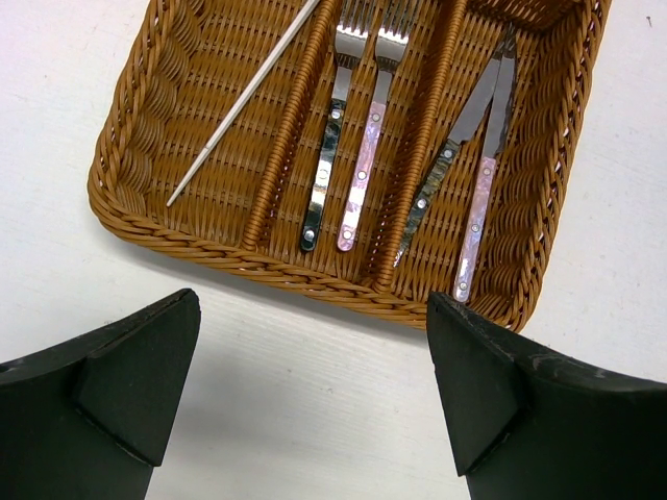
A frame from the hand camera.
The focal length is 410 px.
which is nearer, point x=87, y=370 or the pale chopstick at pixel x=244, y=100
Point x=87, y=370
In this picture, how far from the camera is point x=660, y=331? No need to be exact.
35 centimeters
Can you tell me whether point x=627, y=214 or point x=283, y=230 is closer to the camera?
Point x=283, y=230
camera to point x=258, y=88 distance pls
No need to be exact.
31 centimeters
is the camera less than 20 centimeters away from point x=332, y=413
Nope
